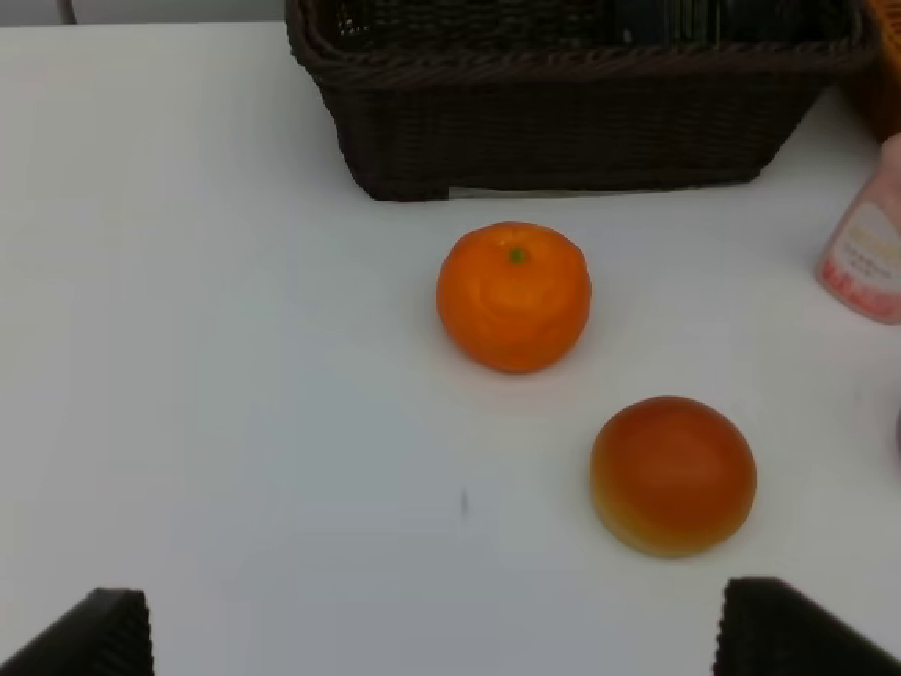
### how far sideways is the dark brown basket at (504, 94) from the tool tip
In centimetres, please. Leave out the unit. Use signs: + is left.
-4.4

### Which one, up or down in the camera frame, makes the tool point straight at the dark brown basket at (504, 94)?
up

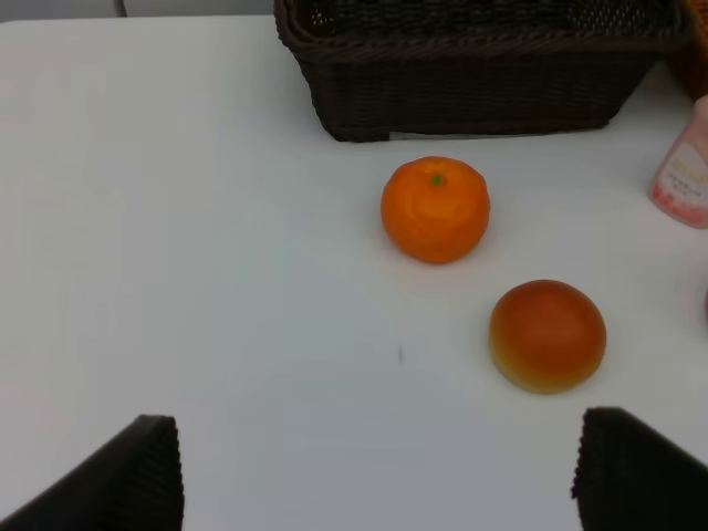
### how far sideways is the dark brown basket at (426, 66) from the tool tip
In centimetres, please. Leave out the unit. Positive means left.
-4.2

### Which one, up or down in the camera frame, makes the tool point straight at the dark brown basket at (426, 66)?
up

